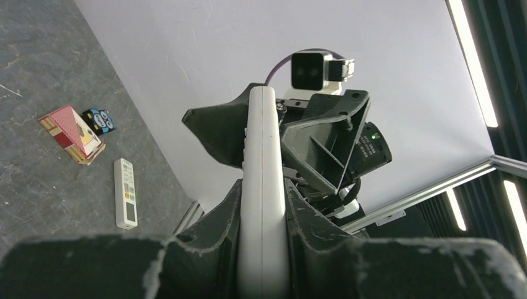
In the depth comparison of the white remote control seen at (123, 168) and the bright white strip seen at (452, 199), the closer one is the white remote control.
